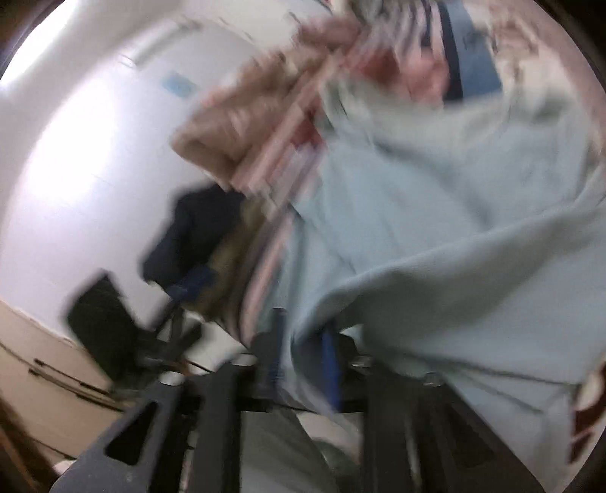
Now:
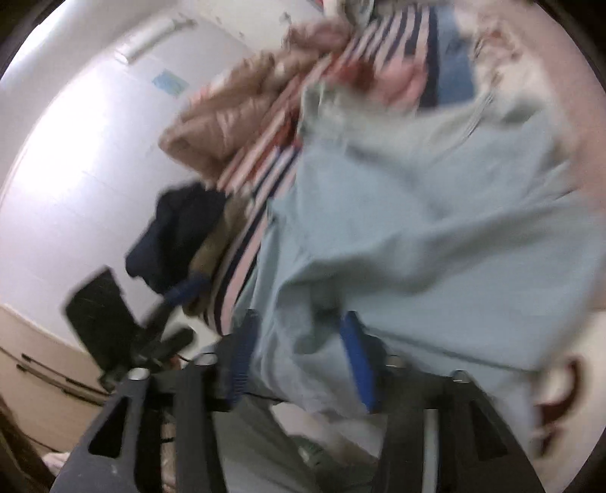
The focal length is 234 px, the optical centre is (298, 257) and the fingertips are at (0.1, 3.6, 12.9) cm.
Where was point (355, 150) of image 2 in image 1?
[383, 147]
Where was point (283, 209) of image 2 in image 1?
[309, 209]
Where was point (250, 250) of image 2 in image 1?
[271, 251]
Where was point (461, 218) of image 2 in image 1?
[501, 221]
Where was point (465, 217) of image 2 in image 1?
[505, 220]
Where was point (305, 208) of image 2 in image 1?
[333, 209]
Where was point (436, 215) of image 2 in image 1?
[475, 220]
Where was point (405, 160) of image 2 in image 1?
[437, 158]
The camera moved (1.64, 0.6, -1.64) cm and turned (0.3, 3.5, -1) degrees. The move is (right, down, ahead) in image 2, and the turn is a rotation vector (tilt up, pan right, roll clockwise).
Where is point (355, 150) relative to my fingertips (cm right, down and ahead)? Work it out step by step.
In image 1: (383, 147)
Lens distortion: too large to triangulate
Depth by eye: about 25.5 cm
Right of the camera: about 6.9 cm
Down from the camera: about -12.9 cm
Offset = (right, down, depth) - fingertips = (6.9, -12.9, 25.5) - (0.1, 3.6, 12.9) = (6.8, -16.5, 12.6) cm
Is that point where the fingertips would close? no
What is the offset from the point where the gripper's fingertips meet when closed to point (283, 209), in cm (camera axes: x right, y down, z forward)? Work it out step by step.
In image 1: (309, 209)
Lens distortion: small
With the camera's turn undone = (309, 209) rotated by (-0.3, -3.5, 1) degrees = (296, 210)
Disparity in x = 296 - 283 = 13 px
Pixels from centre = 296 - 298 = -2 px
Depth = (focal length * move right - pixels from centre * move ahead) / disparity = (234 * 1.64 - (-2) * (-1.64)) / 13 = (383.76 - 3.28) / 13 = 380.48 / 13 = 29.3 cm
Right of the camera: about -2.0 cm
Down from the camera: about -6.2 cm
Offset = (right, down, depth) - fingertips = (-2.0, -6.2, 29.3) - (0.1, 3.6, 12.9) = (-2.1, -9.8, 16.4) cm
Is that point where the fingertips would close? no
